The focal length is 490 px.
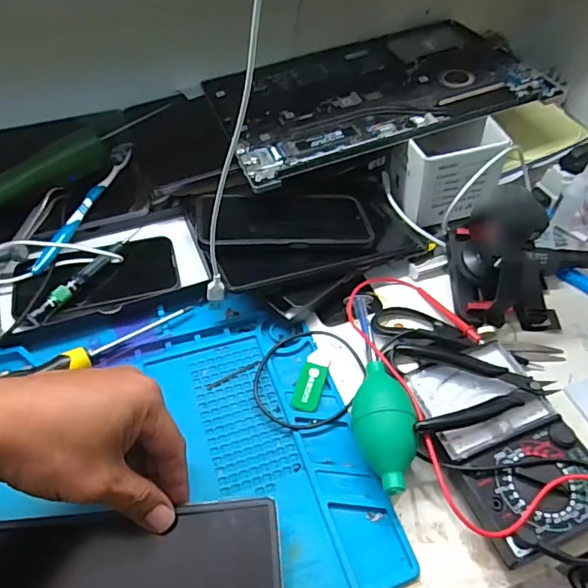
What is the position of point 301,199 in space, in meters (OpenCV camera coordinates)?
(0.008, -0.101, 0.525)

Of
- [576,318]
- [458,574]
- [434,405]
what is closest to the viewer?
[458,574]

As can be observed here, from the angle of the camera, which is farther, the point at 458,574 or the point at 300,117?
the point at 300,117

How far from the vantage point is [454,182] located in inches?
20.37

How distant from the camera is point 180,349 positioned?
44.3 cm

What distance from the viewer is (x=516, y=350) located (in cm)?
46.2

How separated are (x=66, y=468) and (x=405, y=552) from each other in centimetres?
23.1

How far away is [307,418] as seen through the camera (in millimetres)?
403

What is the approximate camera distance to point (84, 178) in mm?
517

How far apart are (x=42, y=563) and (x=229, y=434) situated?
0.196m

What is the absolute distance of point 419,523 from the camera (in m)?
0.358

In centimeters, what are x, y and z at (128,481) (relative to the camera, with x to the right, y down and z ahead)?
(-10.2, 11.6, 30.1)

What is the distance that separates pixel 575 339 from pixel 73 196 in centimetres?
52.2

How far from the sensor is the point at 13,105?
1.793 feet

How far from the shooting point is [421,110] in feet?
1.748

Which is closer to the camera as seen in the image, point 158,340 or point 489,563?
point 489,563

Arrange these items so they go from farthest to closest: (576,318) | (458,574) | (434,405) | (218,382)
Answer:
1. (576,318)
2. (218,382)
3. (434,405)
4. (458,574)

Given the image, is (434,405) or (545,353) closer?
(434,405)

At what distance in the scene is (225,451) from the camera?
1.268 feet

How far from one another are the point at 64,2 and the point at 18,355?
388 millimetres

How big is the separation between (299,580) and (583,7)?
75.2cm

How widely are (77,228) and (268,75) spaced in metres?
0.300

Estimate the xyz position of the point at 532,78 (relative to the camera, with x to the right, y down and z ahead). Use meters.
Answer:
(0.273, -0.246, 0.560)
